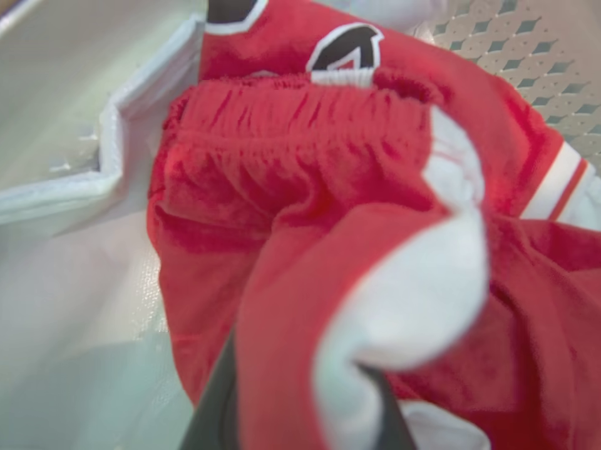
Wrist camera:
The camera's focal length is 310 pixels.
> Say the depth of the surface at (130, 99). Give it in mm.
The surface at (130, 99) sits about 91mm away.
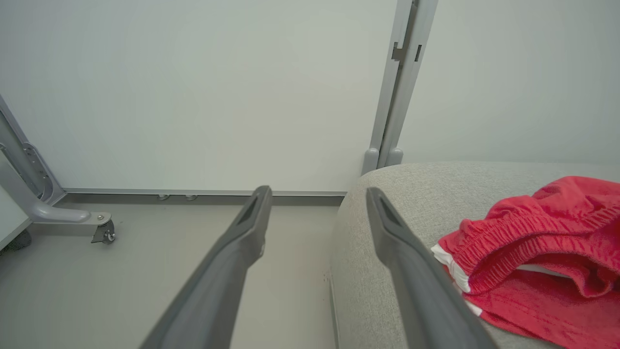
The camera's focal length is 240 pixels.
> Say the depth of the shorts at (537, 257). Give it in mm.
The shorts at (537, 257) sits about 175mm away.
